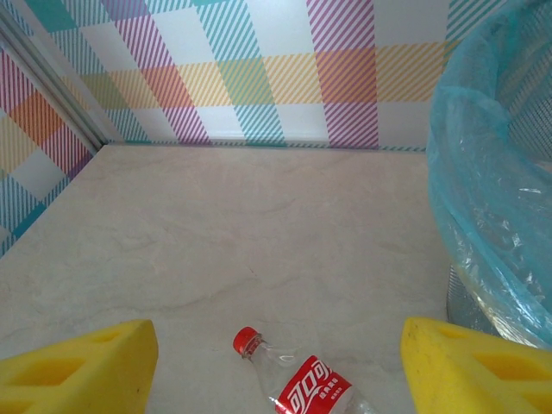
How far above or below the gripper's pointing line is the bottle in the wrist camera image?
1. down 21.4 centimetres
2. up 21.4 centimetres
Answer: 1.
